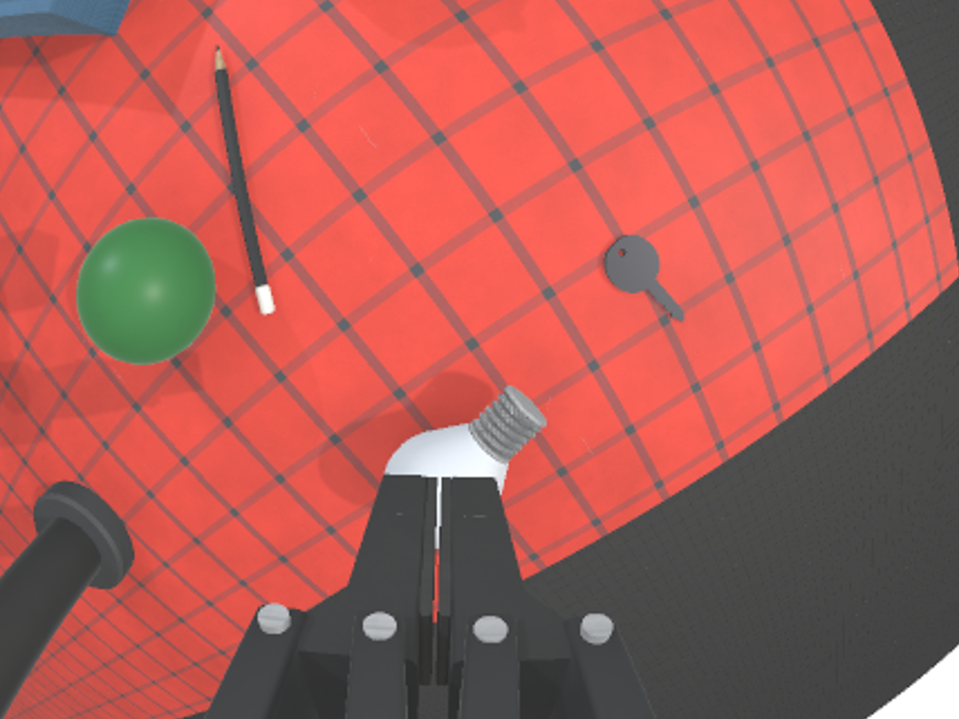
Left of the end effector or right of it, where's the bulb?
Easy: right.
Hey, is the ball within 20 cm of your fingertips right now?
Yes
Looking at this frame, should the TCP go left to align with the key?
No
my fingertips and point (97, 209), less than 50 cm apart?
Yes
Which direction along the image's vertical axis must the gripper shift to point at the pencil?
Up, as the camera sees it.
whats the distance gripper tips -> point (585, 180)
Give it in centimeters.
It's 17.4 cm.
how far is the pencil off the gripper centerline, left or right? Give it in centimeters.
Approximately 9.4 cm left.
